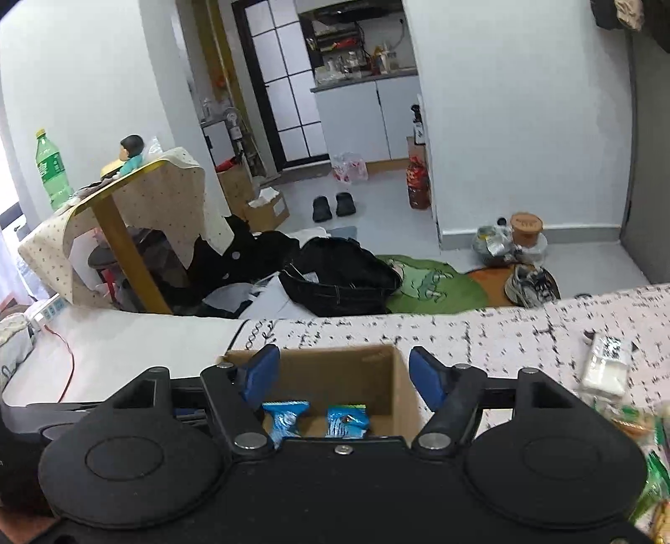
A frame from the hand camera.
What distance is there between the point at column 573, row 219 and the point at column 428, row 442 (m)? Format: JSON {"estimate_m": 1.471}
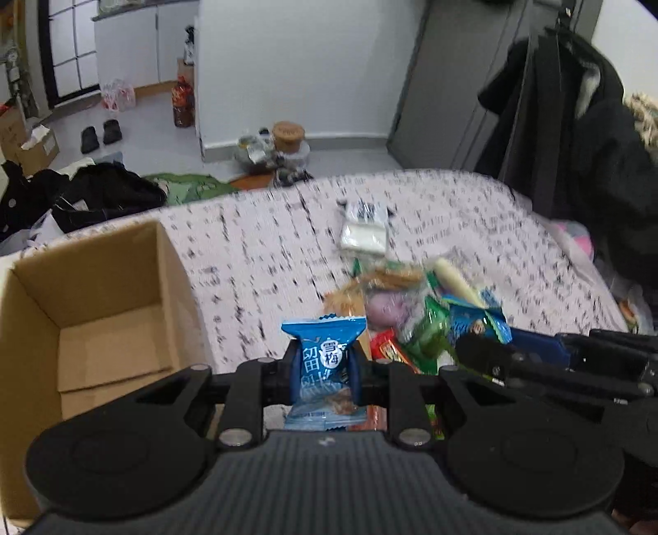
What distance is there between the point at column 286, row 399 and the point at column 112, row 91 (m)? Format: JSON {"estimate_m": 2.378}
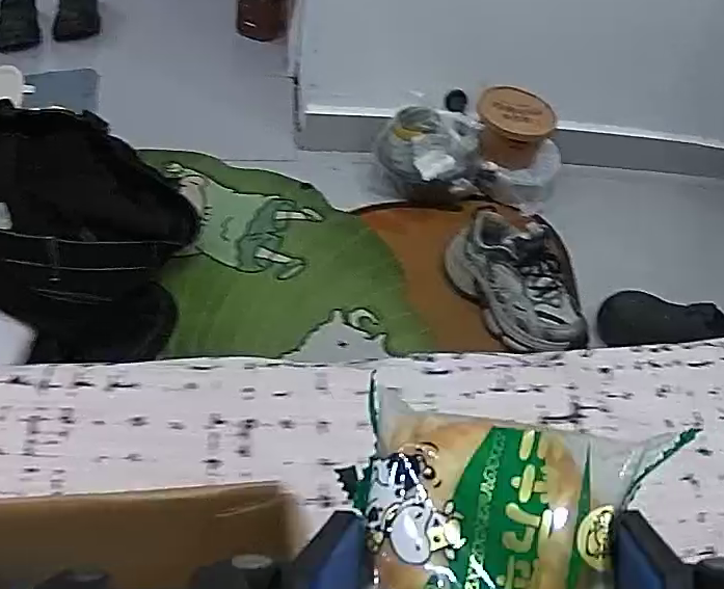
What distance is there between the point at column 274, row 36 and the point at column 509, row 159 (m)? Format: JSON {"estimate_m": 0.690}
